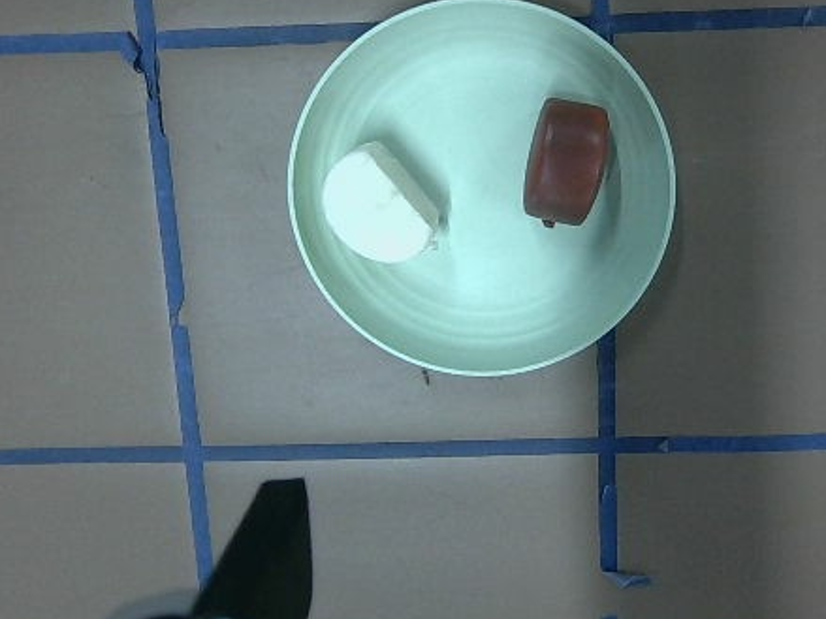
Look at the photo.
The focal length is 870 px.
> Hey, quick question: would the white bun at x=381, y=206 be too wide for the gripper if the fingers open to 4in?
Nope.
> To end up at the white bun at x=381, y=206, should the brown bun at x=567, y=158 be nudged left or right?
Left.
